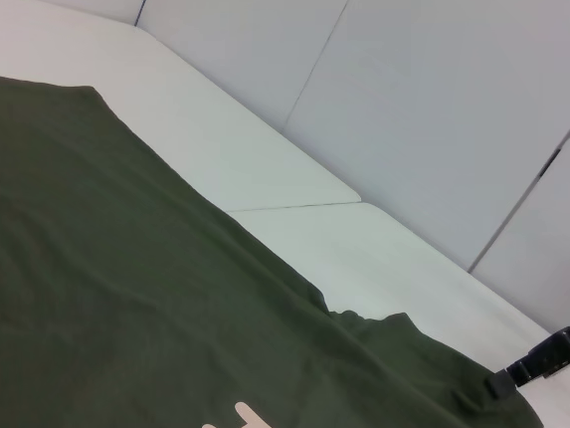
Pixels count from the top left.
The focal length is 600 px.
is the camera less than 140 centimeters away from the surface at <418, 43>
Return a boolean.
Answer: true
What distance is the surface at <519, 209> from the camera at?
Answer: 79.1 centimeters
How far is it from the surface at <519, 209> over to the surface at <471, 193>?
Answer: 6.5 centimeters
